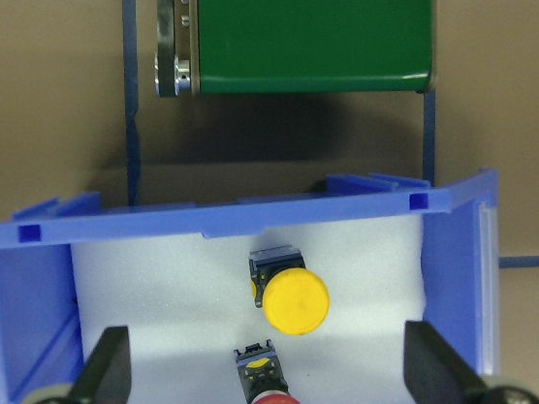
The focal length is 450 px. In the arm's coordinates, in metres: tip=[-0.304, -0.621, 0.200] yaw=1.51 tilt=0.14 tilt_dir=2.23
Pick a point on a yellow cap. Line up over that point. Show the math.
Yellow cap: pixel (297, 301)
Going straight down, the gripper lands at: (222, 247)
Offset right in the picture ≈ 0.036 m
Offset up in the picture ≈ -0.020 m
Picture right, in the arm's axes = (cos(yaw), sin(yaw)) = (cos(1.51), sin(1.51)) = (0.061, 0.998)
Picture up, in the arm's axes = (-sin(yaw), cos(yaw)) = (-0.998, 0.061)
Move = offset right × picture right + offset up × picture up = 0.036 × (0.061, 0.998) + (-0.020) × (-0.998, 0.061) = (0.022, 0.035) m
New position = tip + move = (-0.304, -0.621) + (0.022, 0.035) = (-0.282, -0.586) m
Distance to move = √(0.022² + 0.035²) = 0.041 m
Lined up before the move (within 0.02 m)? 0.041 ≥ 0.02, so no
